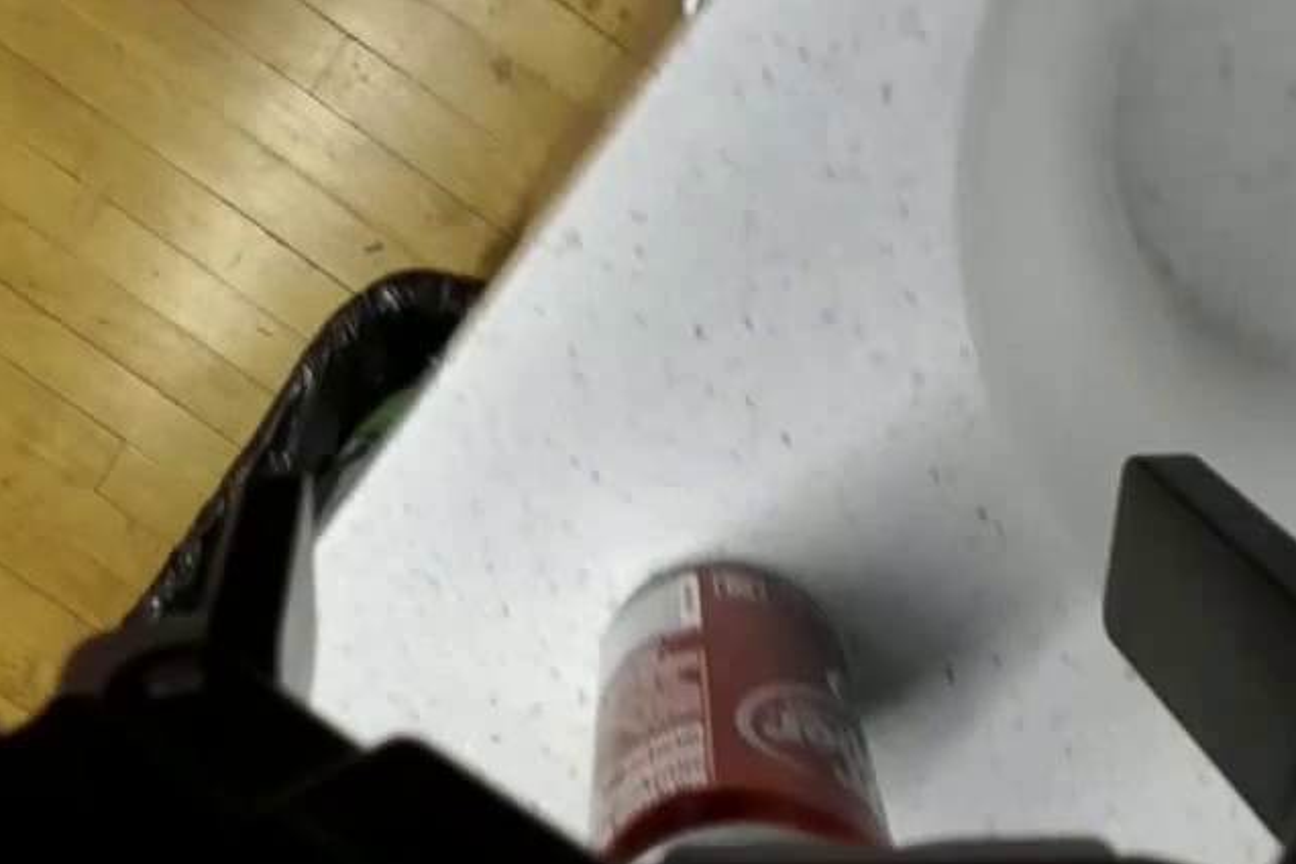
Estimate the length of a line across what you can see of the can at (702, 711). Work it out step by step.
True span ≈ 5.0 cm
Endpoints: (599, 720), (849, 699)
Span in the image = √((849 - 599)² + (720 - 699)²) = 251 px
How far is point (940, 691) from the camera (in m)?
0.344
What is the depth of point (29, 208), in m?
1.241
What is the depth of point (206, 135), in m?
1.206
